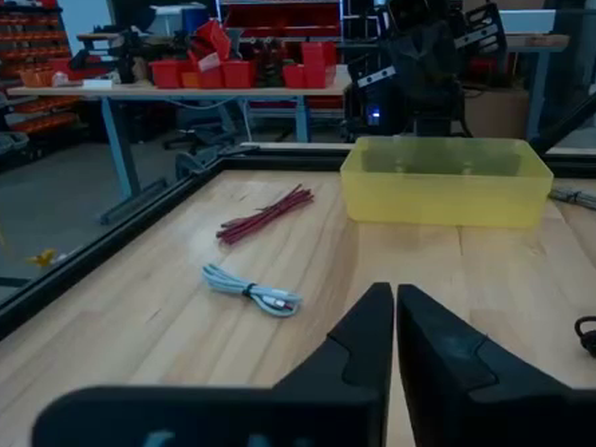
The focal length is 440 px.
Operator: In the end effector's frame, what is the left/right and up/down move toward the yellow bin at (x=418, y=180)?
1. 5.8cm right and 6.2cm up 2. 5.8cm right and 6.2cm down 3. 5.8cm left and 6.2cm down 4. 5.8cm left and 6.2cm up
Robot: 2.
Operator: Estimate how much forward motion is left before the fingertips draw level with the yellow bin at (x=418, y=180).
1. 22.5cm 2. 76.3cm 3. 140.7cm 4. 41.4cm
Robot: 4.
